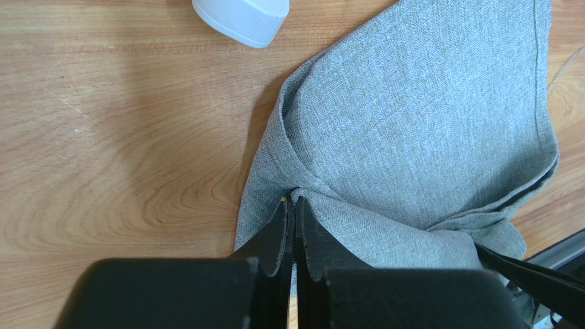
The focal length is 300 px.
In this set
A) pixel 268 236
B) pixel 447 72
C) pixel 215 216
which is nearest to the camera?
pixel 268 236

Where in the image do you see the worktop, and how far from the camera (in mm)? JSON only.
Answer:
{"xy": [103, 137], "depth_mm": 111}

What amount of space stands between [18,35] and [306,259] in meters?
0.111

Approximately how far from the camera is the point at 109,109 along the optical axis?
4.27 inches

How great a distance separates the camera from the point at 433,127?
0.190 metres

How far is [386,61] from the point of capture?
0.517 ft

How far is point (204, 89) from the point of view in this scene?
0.398ft

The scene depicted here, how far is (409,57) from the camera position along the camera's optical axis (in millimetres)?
164

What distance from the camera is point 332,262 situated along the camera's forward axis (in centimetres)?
7.4

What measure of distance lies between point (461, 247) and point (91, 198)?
0.728ft

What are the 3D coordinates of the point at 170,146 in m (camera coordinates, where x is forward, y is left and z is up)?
(0.123, 0.052, 0.009)

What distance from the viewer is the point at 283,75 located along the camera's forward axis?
0.134 meters

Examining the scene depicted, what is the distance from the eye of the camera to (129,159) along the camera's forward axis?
11.7 centimetres

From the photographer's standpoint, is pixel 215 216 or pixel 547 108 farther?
pixel 547 108

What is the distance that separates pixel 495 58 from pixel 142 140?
21.7cm

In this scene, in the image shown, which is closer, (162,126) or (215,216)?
(162,126)

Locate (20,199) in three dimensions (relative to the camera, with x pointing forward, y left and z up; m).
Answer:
(0.106, 0.099, -0.012)

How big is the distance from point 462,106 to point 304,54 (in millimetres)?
123
